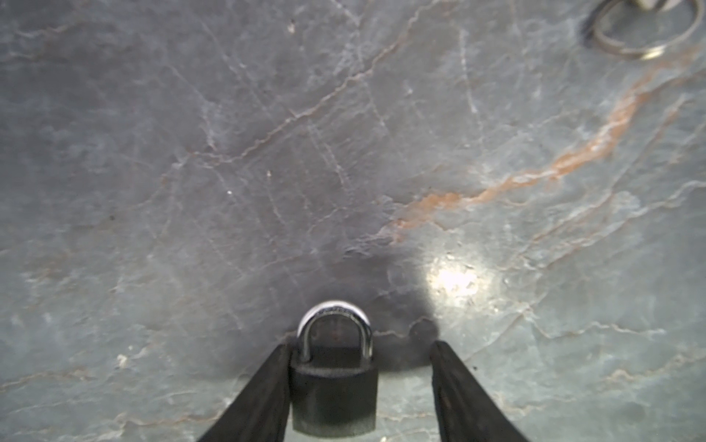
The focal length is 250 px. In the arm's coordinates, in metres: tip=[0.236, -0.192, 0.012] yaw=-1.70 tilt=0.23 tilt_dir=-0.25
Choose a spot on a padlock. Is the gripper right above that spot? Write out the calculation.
Padlock: pixel (332, 375)
Going straight down, the gripper lands at: (355, 361)
Offset right in the picture ≈ -0.008 m
Offset up in the picture ≈ 0.002 m
Picture right, in the arm's axes = (cos(yaw), sin(yaw)) = (cos(-1.70), sin(-1.70)) = (-0.129, -0.992)
Picture up, in the arm's axes = (-sin(yaw), cos(yaw)) = (0.992, -0.129)
Move = offset right · picture right + offset up · picture up = -0.008 · (-0.129, -0.992) + 0.002 · (0.992, -0.129) = (0.003, 0.008) m
Goal = tip + move = (0.236, -0.192) + (0.003, 0.008) = (0.239, -0.184) m
Length of the move = √(0.003² + 0.008²) = 0.009 m
Lined up (within 0.02 m)? 0.009 < 0.02, so yes
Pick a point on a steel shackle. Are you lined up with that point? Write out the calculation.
Steel shackle: pixel (332, 307)
Going straight down, the gripper lands at: (355, 361)
Offset right in the picture ≈ -0.009 m
Offset up in the picture ≈ 0.020 m
Picture right, in the arm's axes = (cos(yaw), sin(yaw)) = (cos(-1.70), sin(-1.70)) = (-0.129, -0.992)
Picture up, in the arm's axes = (-sin(yaw), cos(yaw)) = (0.992, -0.129)
Move = offset right · picture right + offset up · picture up = -0.009 · (-0.129, -0.992) + 0.020 · (0.992, -0.129) = (0.021, 0.006) m
Goal = tip + move = (0.236, -0.192) + (0.021, 0.006) = (0.257, -0.186) m
Length of the move = √(0.021² + 0.006²) = 0.022 m
Lined up (within 0.02 m)? 0.022 ≥ 0.02, so no
